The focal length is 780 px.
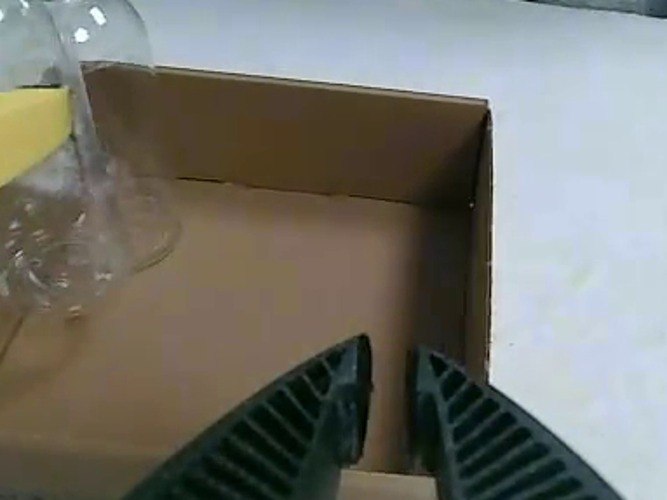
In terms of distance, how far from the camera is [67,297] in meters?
0.27

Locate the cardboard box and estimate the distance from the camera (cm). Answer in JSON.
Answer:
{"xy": [293, 147], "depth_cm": 30.8}

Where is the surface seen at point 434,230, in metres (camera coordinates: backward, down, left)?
(-0.313, -0.008, -0.040)

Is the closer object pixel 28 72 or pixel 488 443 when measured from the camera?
pixel 488 443

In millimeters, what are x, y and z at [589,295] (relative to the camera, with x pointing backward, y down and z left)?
(-293, 17, -98)

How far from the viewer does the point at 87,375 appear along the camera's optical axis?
0.27 meters

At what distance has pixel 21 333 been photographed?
0.930 feet

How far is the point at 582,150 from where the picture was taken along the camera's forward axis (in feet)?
1.16

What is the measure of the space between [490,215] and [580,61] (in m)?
0.19

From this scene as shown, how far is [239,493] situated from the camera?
0.10m

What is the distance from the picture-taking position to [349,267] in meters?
0.30

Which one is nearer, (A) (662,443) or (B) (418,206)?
(A) (662,443)

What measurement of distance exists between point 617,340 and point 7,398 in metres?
0.21

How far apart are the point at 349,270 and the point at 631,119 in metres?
0.17

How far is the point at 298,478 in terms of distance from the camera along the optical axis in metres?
0.10

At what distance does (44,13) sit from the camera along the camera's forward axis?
0.21m

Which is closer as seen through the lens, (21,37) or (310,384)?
(310,384)
